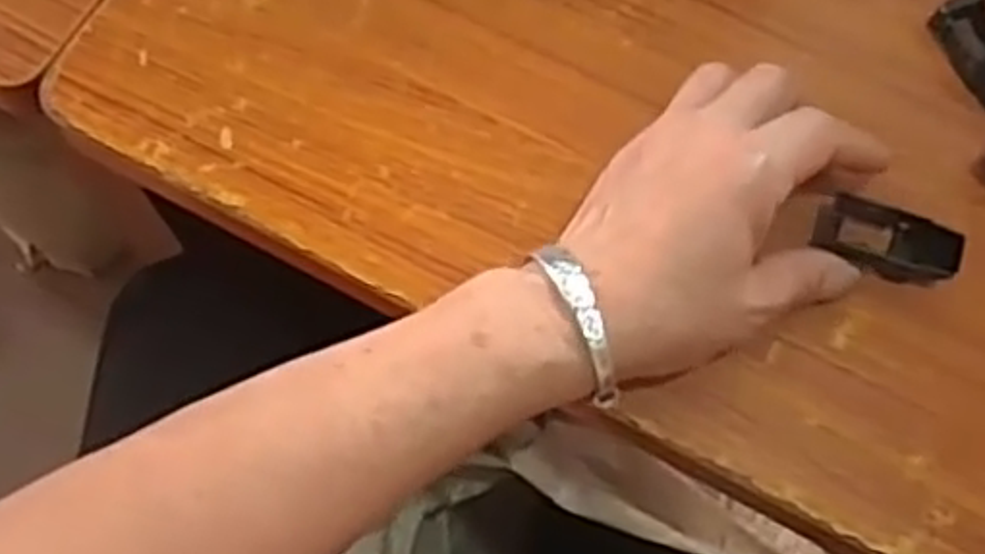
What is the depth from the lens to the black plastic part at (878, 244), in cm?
44.5
